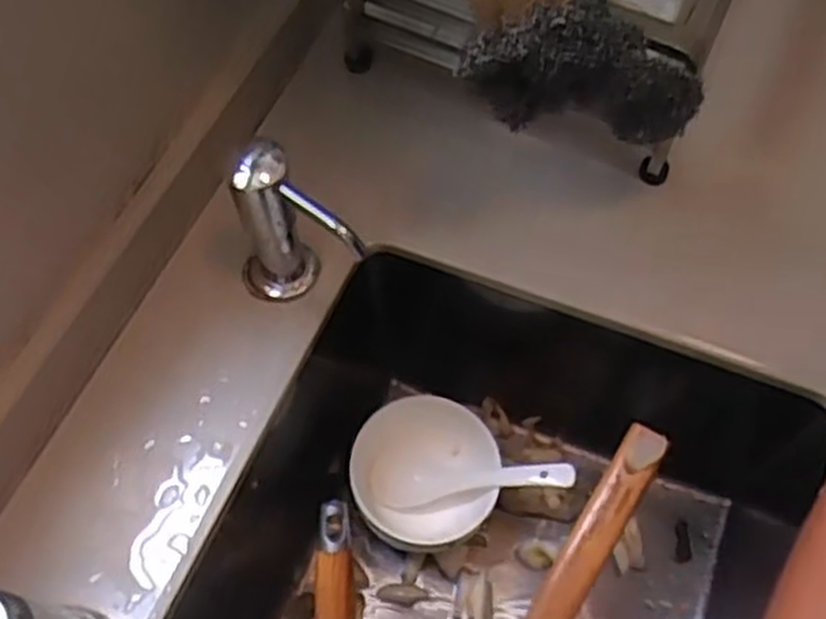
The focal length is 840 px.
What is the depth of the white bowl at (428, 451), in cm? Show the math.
Endpoints: (422, 394), (422, 552)
Physical size ~ 12.8 cm
Size in pixels = 552 - 394 = 158 px
Depth = focal length * physical size / size in pixels = 840 * 12.8 / 158 = 68.1 cm
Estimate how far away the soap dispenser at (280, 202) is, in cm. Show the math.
Endpoints: (255, 139), (361, 260)
Physical size ~ 9.9 cm
Size in pixels = sqrt((361 - 255)**2 + (260 - 139)**2) = 161 px
Depth = focal length * physical size / size in pixels = 840 * 9.9 / 161 = 51.7 cm
